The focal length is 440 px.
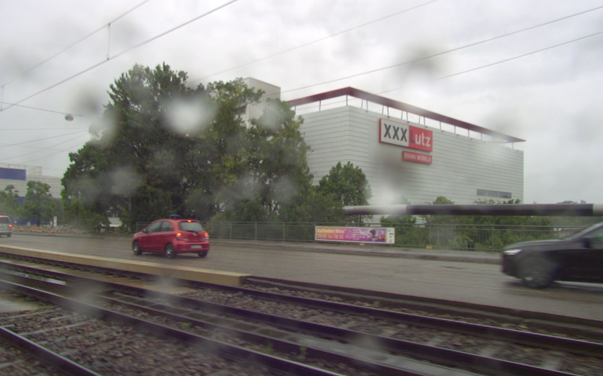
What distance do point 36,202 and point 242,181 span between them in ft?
110

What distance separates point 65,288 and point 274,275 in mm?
36124

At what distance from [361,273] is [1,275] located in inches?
388

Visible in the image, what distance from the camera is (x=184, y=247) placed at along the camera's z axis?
50.6ft

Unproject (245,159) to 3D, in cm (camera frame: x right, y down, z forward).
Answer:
(-442, -215, 3453)

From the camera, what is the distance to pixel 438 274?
41.1 feet

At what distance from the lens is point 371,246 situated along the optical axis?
2349 cm

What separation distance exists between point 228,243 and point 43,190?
49295 millimetres

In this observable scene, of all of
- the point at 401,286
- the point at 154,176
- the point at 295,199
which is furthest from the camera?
the point at 154,176

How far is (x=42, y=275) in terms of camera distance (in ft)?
37.5

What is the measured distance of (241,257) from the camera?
17029 millimetres

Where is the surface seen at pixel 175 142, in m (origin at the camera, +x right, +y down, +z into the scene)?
(-12.42, -4.33, 42.78)

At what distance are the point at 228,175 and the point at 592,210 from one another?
27.1 metres

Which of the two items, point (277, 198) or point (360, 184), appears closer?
point (277, 198)

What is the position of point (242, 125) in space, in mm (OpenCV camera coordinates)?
(-5719, -5792, 41964)

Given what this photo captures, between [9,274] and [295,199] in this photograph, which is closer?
[9,274]

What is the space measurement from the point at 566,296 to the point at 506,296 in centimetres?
140

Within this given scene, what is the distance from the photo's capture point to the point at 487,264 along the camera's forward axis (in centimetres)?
1610

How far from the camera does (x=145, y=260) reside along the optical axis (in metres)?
15.1

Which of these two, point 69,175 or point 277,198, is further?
point 69,175

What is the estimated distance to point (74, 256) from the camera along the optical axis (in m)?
15.3

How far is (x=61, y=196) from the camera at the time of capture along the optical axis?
47600 mm

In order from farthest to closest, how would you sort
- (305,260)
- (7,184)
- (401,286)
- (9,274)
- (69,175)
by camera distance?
1. (7,184)
2. (69,175)
3. (305,260)
4. (9,274)
5. (401,286)
